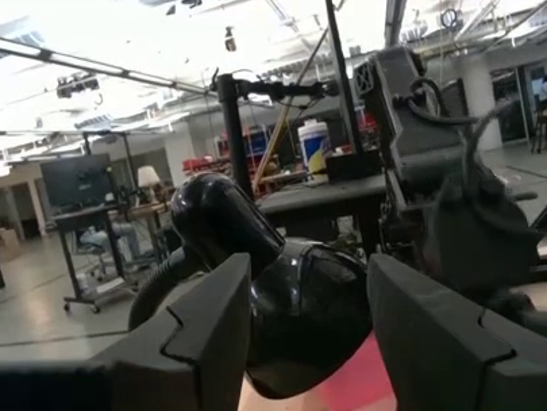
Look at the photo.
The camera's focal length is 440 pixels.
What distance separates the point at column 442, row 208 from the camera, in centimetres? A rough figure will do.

27cm

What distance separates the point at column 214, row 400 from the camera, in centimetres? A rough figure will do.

7cm

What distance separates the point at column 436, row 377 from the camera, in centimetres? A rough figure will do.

7cm

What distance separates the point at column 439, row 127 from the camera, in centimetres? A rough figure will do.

37cm

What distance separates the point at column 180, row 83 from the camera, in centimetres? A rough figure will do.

522cm

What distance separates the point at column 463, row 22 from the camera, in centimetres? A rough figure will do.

489cm

